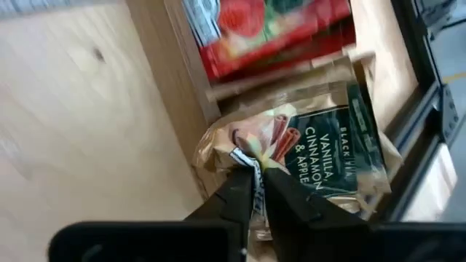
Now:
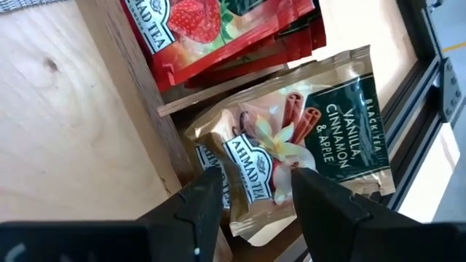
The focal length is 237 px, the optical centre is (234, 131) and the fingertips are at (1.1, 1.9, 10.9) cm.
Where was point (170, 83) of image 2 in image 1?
[214, 73]
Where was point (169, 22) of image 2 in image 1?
[218, 20]
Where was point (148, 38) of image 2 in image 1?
[198, 33]
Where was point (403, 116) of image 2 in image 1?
[406, 134]
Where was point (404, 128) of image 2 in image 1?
[407, 145]
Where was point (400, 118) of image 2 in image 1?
[404, 136]
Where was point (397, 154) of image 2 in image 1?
[399, 172]
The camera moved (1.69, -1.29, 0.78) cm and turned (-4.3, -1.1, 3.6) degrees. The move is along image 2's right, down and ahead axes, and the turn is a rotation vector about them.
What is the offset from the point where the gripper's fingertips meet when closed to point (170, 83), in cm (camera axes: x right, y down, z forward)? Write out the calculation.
Match in image 1: (214, 73)
Lens distortion: small
With the camera's turn undone = (214, 73) rotated by (4.3, 1.1, -3.6) degrees = (214, 55)
Parallax in x = 214 - 170 = 44 px
Pixels from centre = 214 - 234 = -20 px
Depth = (focal length * move right - pixels from centre * move ahead) / parallax = (237 * 1.69 - (-20) * 0.78) / 44 = (400.53 - (-15.6)) / 44 = 416.13 / 44 = 9.5 cm
Right of the camera = (x - centre x) * depth / focal length = (170 - 234) * 9.5 / 237 = -2.6 cm
Down from the camera = (y - centre y) * depth / focal length = (83 - 131) * 9.5 / 237 = -1.9 cm
From the fingertips = (right, down, depth) - fingertips = (-2.6, -1.9, 9.5) - (1.1, 1.9, 10.9) = (-3.7, -3.8, -1.4) cm
Between the fingers? no
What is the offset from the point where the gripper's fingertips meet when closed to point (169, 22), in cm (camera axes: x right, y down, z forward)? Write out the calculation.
Match in image 1: (218, 20)
Lens distortion: small
With the camera's turn undone = (218, 20) rotated by (4.3, 1.1, -3.6) degrees = (214, -1)
Parallax in x = 214 - 169 = 45 px
Pixels from centre = 214 - 234 = -20 px
Depth = (focal length * move right - pixels from centre * move ahead) / parallax = (237 * 1.69 - (-20) * 0.78) / 45 = (400.53 - (-15.6)) / 45 = 416.13 / 45 = 9.2 cm
Right of the camera = (x - centre x) * depth / focal length = (169 - 234) * 9.2 / 237 = -2.5 cm
Down from the camera = (y - centre y) * depth / focal length = (22 - 131) * 9.2 / 237 = -4.2 cm
From the fingertips = (right, down, depth) - fingertips = (-2.5, -4.2, 9.2) - (1.1, 1.9, 10.9) = (-3.6, -6.1, -1.7) cm
Between the fingers? no
